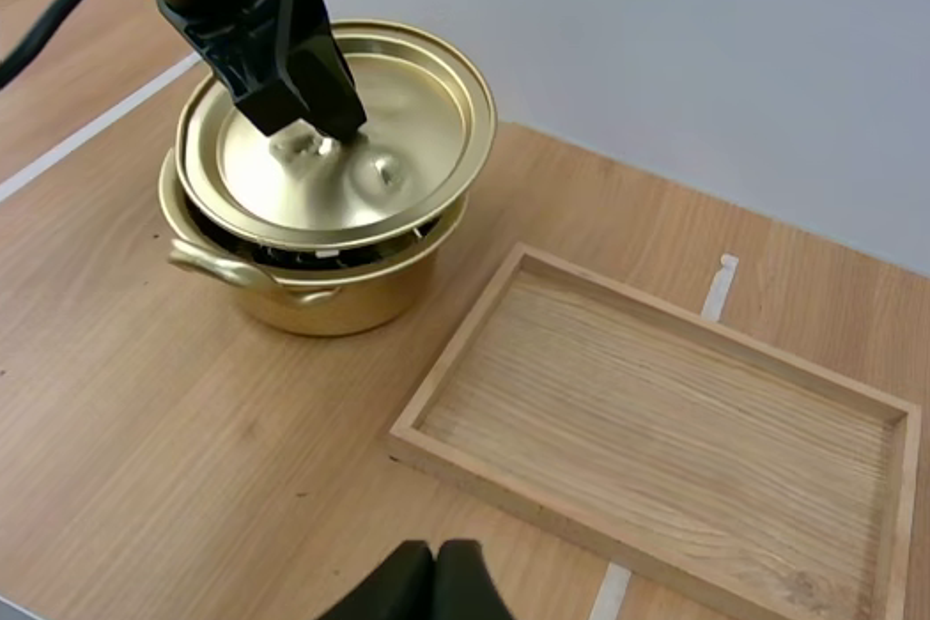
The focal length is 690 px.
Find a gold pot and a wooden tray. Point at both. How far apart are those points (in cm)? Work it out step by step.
Gold pot: at (341, 302), depth ≈ 36.2 cm
Wooden tray: at (730, 470), depth ≈ 37.3 cm
Gap in the image plane ≈ 22.7 cm
Depth gap = 37.3 − 36.2 = 1.1 cm
Straight-line distance = √(gap in the image plane² + depth gap²) = √(22.7² + 1.1²) = 22.7 cm
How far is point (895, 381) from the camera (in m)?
0.434
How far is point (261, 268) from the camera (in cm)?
32.2
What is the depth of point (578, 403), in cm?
38.5
